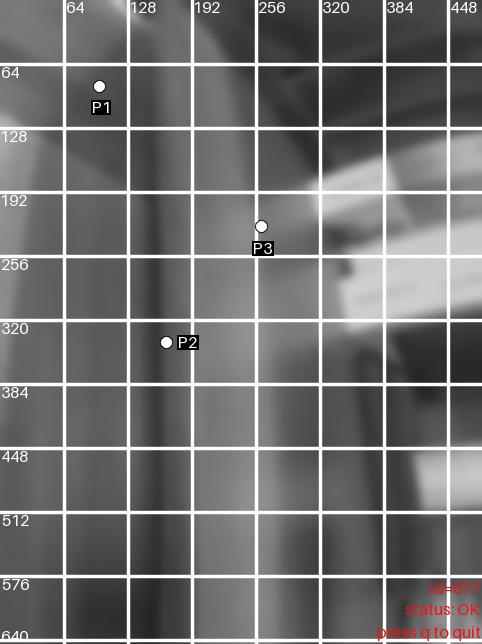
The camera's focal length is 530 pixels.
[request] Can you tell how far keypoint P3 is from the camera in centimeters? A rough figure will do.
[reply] approx. 22cm
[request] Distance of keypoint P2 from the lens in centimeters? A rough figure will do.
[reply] approx. 14cm
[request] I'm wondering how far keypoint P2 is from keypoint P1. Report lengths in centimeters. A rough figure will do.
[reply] approx. 20cm
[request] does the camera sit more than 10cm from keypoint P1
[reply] yes
